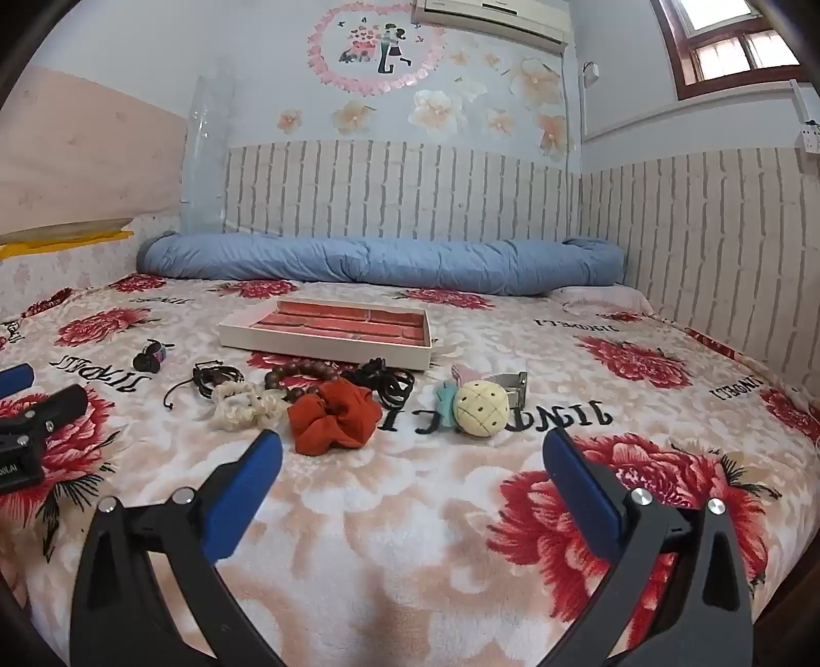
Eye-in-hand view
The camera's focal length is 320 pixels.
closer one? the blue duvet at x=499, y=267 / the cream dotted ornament The cream dotted ornament.
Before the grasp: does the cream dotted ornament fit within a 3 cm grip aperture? No.
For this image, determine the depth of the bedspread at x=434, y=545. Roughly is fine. Approx. 16 cm.
